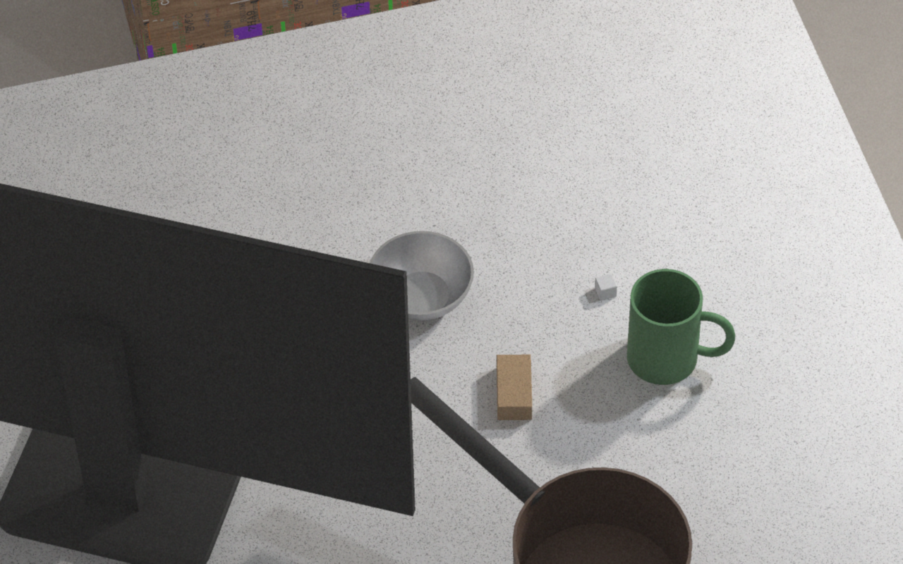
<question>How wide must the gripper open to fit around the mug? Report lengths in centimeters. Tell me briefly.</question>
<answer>The breadth of the mug is about 9 cm.</answer>
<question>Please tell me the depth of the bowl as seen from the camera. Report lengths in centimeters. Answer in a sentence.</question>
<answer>Along the camera's viewing axis, the bowl is 312 cm out.</answer>
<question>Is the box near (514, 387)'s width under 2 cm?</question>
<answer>no</answer>
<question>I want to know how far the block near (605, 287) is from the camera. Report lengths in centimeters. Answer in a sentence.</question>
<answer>Relative to the camera, the block near (605, 287) sits at a depth of 309 cm.</answer>
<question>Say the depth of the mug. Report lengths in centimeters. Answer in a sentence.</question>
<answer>As far as I can tell, the mug is 296 cm from the camera.</answer>
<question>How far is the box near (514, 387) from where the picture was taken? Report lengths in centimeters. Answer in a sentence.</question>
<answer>Measured from the camera, the box near (514, 387) is 300 cm away.</answer>
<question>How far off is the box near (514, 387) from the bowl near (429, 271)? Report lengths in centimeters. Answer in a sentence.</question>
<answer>Taking depth into account, the bowl near (429, 271) and the box near (514, 387) are 19 cm apart.</answer>
